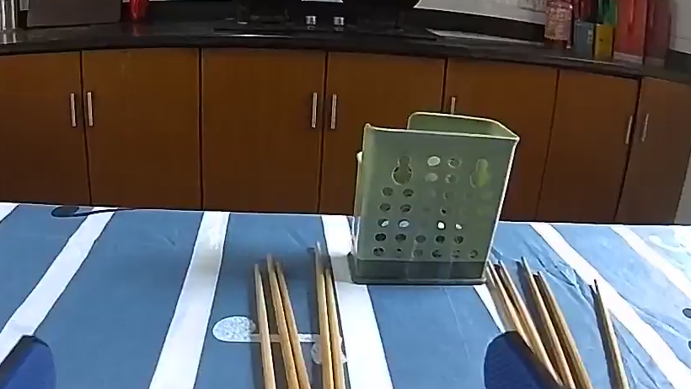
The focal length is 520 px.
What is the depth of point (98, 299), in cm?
41.8
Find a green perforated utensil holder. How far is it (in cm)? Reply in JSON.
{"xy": [431, 185], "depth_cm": 42.4}
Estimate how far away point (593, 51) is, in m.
1.836
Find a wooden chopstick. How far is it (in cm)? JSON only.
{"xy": [263, 318], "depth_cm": 39.9}
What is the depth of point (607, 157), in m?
1.628
